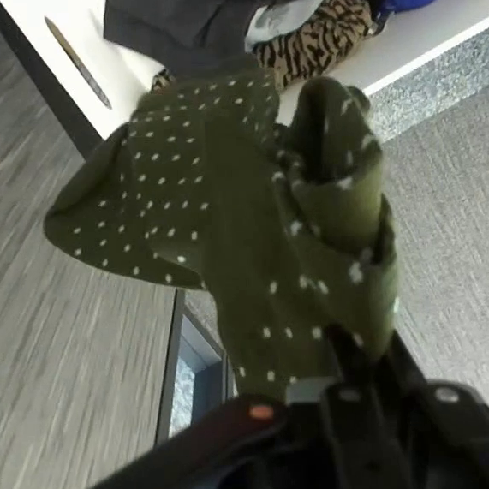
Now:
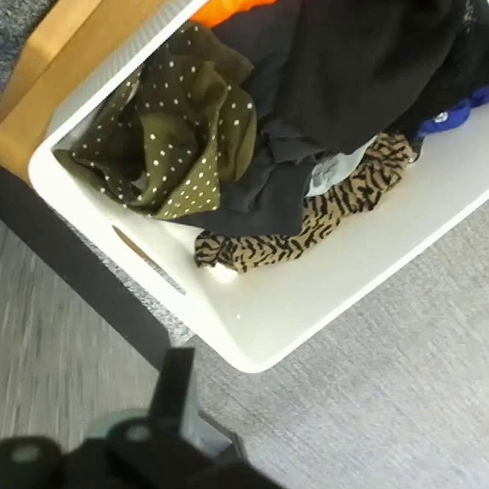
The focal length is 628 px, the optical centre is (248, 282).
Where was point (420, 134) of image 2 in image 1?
[386, 6]
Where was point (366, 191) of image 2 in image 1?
[316, 52]
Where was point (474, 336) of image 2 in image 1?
out of view
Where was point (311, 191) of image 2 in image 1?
[251, 32]
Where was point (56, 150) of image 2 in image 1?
out of view
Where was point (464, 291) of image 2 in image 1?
[488, 266]
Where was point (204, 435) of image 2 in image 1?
[194, 344]
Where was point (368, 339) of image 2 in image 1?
hidden
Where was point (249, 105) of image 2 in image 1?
out of view
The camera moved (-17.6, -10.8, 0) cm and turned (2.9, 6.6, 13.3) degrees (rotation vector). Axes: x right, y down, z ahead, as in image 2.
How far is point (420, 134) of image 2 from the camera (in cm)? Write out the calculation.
Same point in image 1: (386, 6)
Lens distortion: small
Without the rotation = (386, 6) rotated by (-2.9, -6.6, -13.3) degrees = (249, 31)
Disparity in x = 249 − 420 = -171 px
Pixels from centre = 249 − 248 = 1 px
Depth = (focal length × move right − pixels from centre × move ahead) ÷ disparity = (628 × (-17.6) − 1 × 0) ÷ (-171) = (-11052.8 − 0) ÷ (-171) = -11052.8 ÷ (-171) = 64.6 cm
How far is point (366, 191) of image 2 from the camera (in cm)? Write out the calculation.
Same point in image 1: (316, 52)
Lens distortion: small
Without the rotation = (316, 52) rotated by (-2.9, -6.6, -13.3) degrees = (193, 86)
Disparity in x = 193 − 366 = -173 px
Pixels from centre = 193 − 248 = -55 px
Depth = (focal length × move right − pixels from centre × move ahead) ÷ disparity = (628 × (-17.6) − (-55) × 0) ÷ (-173) = (-11052.8 − 0) ÷ (-173) = -11052.8 ÷ (-173) = 63.9 cm
